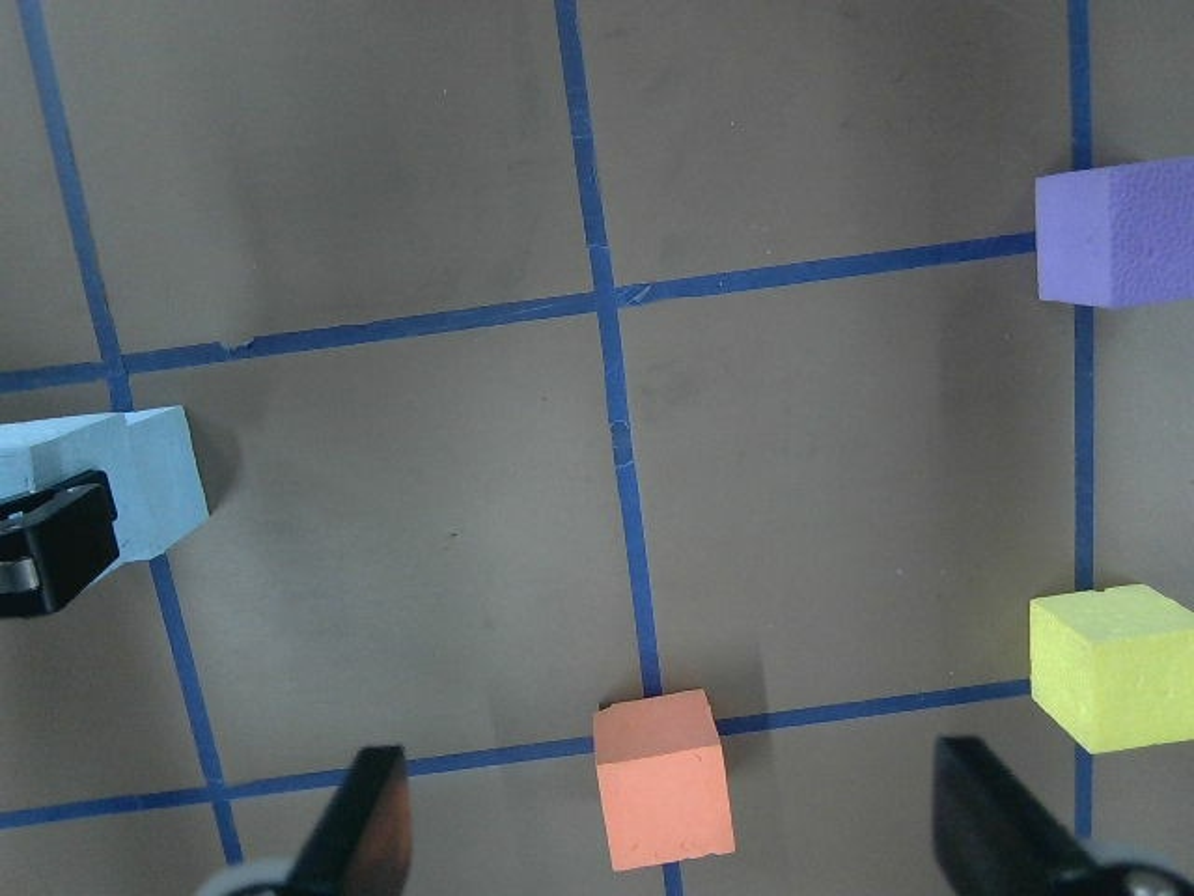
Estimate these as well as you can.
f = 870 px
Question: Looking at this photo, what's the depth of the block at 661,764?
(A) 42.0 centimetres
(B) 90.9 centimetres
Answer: (A)

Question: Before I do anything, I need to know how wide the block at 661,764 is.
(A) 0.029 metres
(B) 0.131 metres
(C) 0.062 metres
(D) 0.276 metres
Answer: (C)

